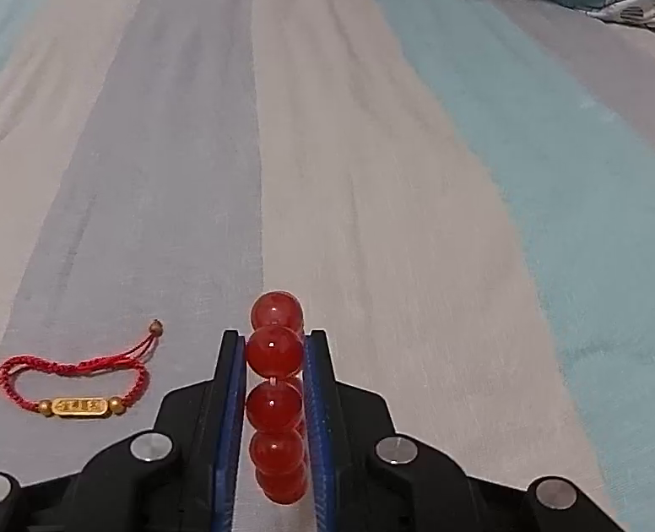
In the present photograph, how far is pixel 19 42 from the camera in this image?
51.2cm

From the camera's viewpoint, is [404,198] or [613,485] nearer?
[613,485]

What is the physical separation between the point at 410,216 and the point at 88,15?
1.650 feet

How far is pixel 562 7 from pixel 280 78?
40.6 centimetres

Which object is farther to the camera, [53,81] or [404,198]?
[53,81]

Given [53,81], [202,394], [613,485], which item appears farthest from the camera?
[53,81]

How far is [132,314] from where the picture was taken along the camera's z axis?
26.6 centimetres

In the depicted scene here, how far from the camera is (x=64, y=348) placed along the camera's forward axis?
9.79 inches

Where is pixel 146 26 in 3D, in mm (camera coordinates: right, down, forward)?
(-201, -269, 515)

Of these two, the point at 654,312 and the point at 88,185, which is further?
the point at 88,185

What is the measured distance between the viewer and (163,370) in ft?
0.80

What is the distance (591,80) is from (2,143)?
54.2 cm

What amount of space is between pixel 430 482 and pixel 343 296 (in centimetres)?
20.5

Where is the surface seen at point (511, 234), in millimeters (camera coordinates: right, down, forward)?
(111, -17, 299)

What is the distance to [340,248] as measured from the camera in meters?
0.30

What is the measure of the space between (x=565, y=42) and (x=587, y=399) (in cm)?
41.8

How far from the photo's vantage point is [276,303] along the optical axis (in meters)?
0.13

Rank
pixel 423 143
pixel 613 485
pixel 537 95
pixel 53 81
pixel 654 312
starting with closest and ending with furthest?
pixel 613 485 < pixel 654 312 < pixel 423 143 < pixel 537 95 < pixel 53 81

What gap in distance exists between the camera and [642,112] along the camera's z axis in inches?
15.21

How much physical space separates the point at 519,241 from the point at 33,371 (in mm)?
282

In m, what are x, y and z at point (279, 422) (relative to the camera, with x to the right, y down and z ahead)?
(-0.011, 0.036, 0.117)

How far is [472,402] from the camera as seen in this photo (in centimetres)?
23.4

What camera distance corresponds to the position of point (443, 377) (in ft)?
0.80
